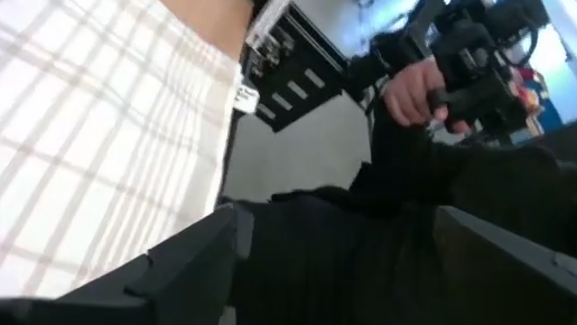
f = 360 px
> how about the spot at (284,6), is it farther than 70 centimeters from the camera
No.
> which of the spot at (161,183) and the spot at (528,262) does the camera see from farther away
The farther one is the spot at (161,183).
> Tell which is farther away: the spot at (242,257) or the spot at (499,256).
The spot at (242,257) sits farther back.
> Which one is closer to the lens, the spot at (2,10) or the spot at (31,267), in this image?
The spot at (31,267) sits closer.
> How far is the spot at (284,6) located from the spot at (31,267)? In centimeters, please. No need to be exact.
Looks like 45 centimeters.
